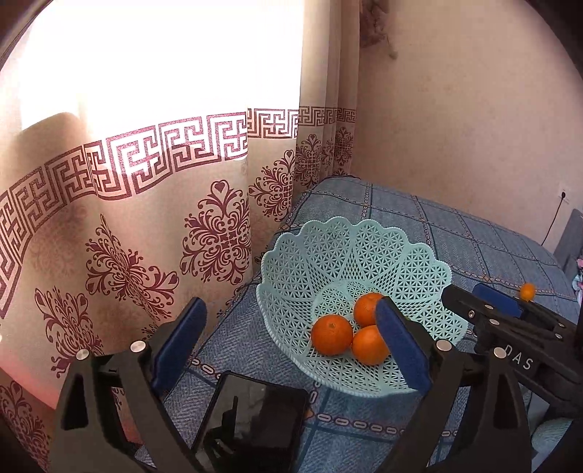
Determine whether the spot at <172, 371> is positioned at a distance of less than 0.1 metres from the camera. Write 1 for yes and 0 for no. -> 1
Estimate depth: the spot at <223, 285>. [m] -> The spot at <223, 285> sits about 0.288 metres away.
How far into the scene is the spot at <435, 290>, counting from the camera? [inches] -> 8.5 inches.
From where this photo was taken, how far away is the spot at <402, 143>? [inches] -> Somewhere near 37.5 inches.
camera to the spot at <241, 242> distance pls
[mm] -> Estimated at 277 millimetres.
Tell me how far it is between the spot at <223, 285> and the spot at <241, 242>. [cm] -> I get 6.6 centimetres.
